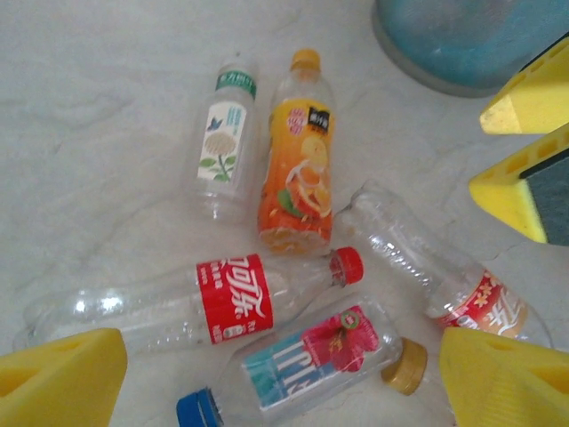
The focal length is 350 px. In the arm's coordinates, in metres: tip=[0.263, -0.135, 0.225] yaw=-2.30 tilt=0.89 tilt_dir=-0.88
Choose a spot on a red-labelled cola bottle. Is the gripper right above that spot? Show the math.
Red-labelled cola bottle: at (222, 298)
Spot straight below the gripper: (238, 362)
Error right in the picture ≈ -0.014 m
Error up in the picture ≈ 0.040 m
Picture right, in the arm's axes = (cos(yaw), sin(yaw)) = (cos(-2.30), sin(-2.30)) = (-0.666, -0.746)
Picture up, in the arm's axes = (-sin(yaw), cos(yaw)) = (0.746, -0.666)
Move = error right × picture right + error up × picture up = -0.014 × (-0.666, -0.746) + 0.040 × (0.746, -0.666) = (0.039, -0.016) m
Target = tip + move = (0.263, -0.135) + (0.039, -0.016) = (0.302, -0.151) m
Length of the move = √(0.039² + (-0.016)²) = 0.042 m
Lined up (within 0.02 m)? 0.042 ≥ 0.02, so no
